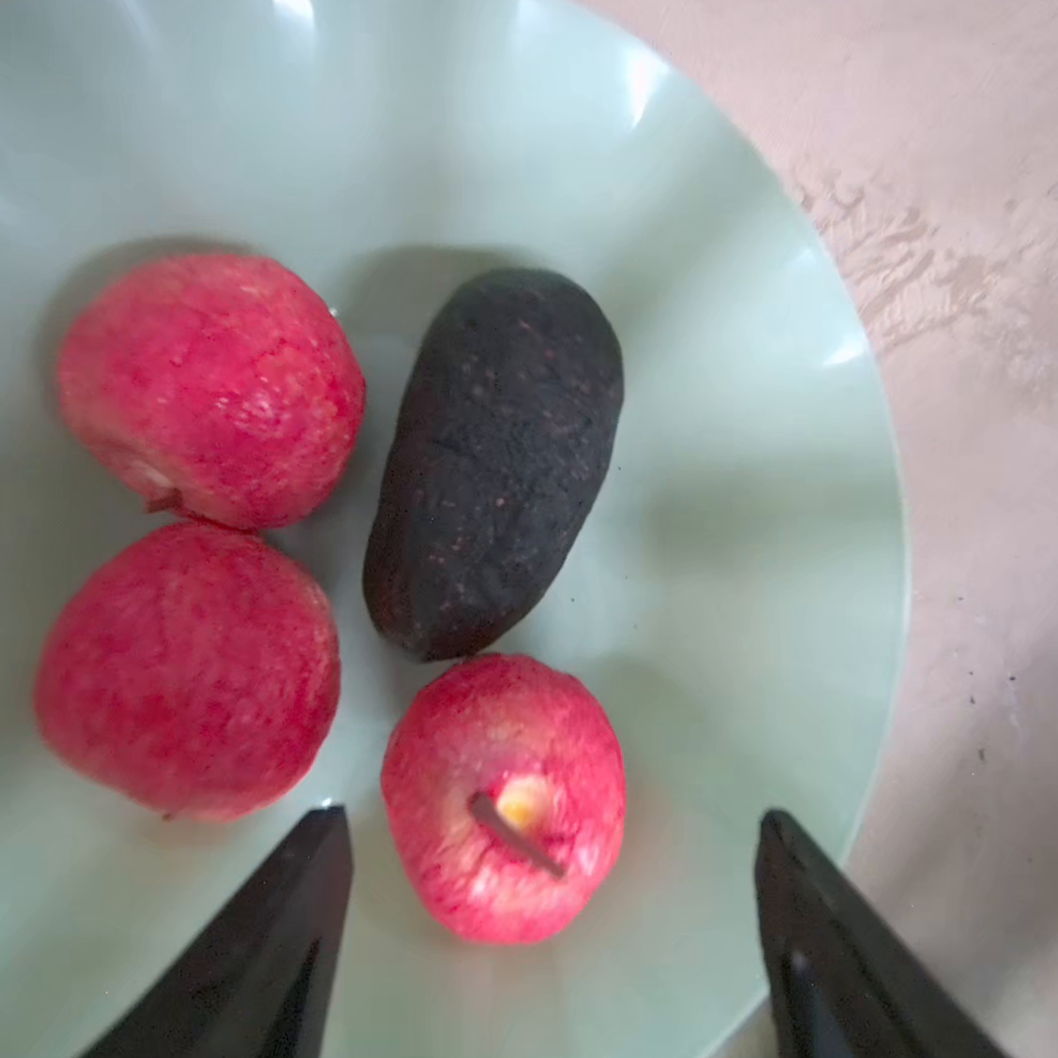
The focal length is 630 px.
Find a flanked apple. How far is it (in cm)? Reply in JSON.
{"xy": [504, 770], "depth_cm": 13.1}
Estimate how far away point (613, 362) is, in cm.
15.2
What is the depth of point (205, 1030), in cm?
6.1
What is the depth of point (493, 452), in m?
0.139
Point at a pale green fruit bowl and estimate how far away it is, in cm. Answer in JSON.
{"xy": [372, 113], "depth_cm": 13.9}
